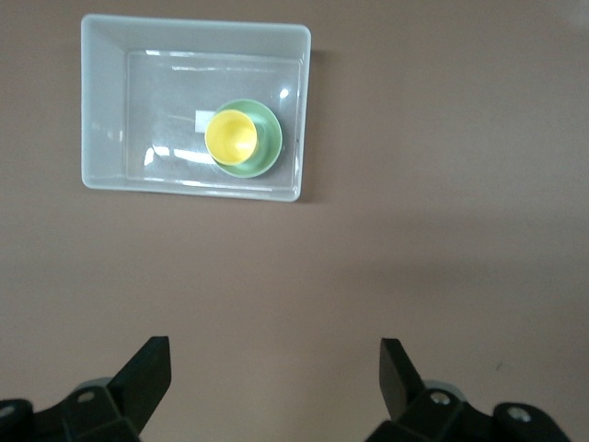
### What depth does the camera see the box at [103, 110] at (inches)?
Approx. 21.3 inches.

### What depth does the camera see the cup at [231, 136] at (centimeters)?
Approx. 51.6 centimeters.

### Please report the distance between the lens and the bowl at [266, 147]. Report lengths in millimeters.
Approx. 540 millimeters.

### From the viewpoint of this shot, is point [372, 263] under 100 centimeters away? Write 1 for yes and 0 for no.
1

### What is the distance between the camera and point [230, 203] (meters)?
Approx. 0.614 meters.

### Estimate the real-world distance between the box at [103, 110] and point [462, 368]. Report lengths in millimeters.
Approx. 741 millimeters.

